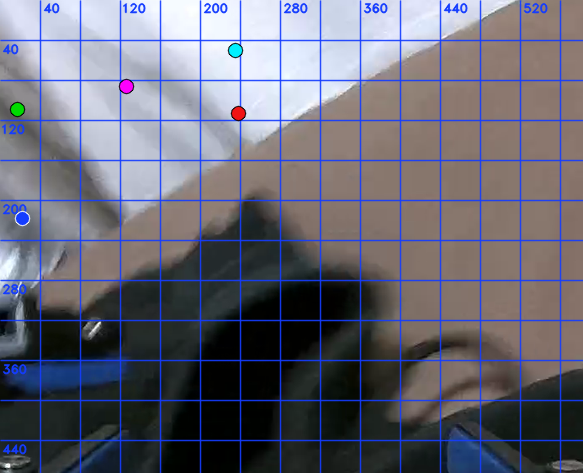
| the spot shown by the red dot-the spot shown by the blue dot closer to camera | the spot shown by the red dot |
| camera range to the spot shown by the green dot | 4 feet |
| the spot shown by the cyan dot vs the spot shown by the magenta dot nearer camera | the spot shown by the cyan dot |
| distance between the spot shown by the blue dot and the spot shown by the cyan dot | 3 feet |
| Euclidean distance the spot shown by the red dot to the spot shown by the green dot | 3 feet |
